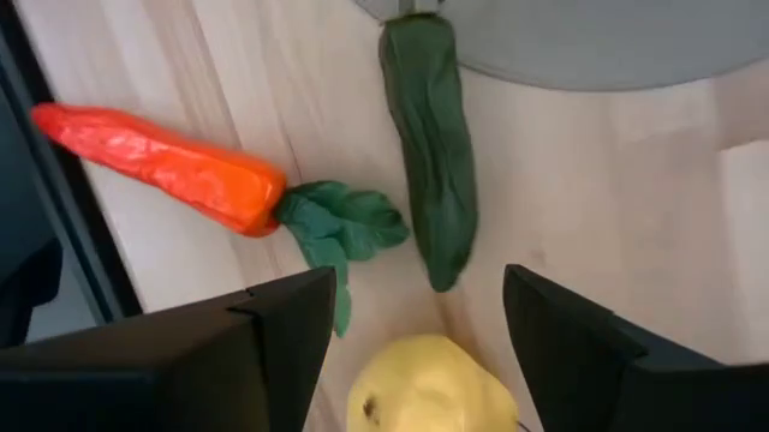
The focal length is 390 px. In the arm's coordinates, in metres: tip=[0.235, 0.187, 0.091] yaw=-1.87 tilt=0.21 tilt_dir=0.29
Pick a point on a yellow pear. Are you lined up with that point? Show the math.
Yellow pear: pixel (423, 390)
Where the gripper would land: (426, 224)
Gap right in the image ≈ 0.002 m
Gap up in the image ≈ -0.077 m
Image right, in the arm's axes = (cos(yaw), sin(yaw)) = (cos(-1.87), sin(-1.87)) = (-0.295, -0.956)
Image up, in the arm's axes = (-sin(yaw), cos(yaw)) = (0.956, -0.295)
Move = gap right * image right + gap up * image up = 0.002 * (-0.295, -0.956) + (-0.077) * (0.956, -0.295) = (-0.074, 0.021) m
Target = tip + move = (0.235, 0.187) + (-0.074, 0.021) = (0.161, 0.208) m
Length of the move = sqrt((-0.074)^2 + 0.021^2) = 0.077 m
Lined up (within 0.02 m)? 0.077 >= 0.02, so no
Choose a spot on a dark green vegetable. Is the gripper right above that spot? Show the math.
Dark green vegetable: pixel (417, 52)
Where the gripper would land: (426, 224)
Gap right in the image ≈ -0.005 m
Gap up in the image ≈ 0.077 m
Image right, in the arm's axes = (cos(yaw), sin(yaw)) = (cos(-1.87), sin(-1.87)) = (-0.295, -0.956)
Image up, in the arm's axes = (-sin(yaw), cos(yaw)) = (0.956, -0.295)
Move = gap right * image right + gap up * image up = -0.005 * (-0.295, -0.956) + 0.077 * (0.956, -0.295) = (0.075, -0.018) m
Target = tip + move = (0.235, 0.187) + (0.075, -0.018) = (0.310, 0.169) m
Length of the move = sqrt(0.075^2 + (-0.018)^2) = 0.077 m
Lined up (within 0.02 m)? 0.077 >= 0.02, so no
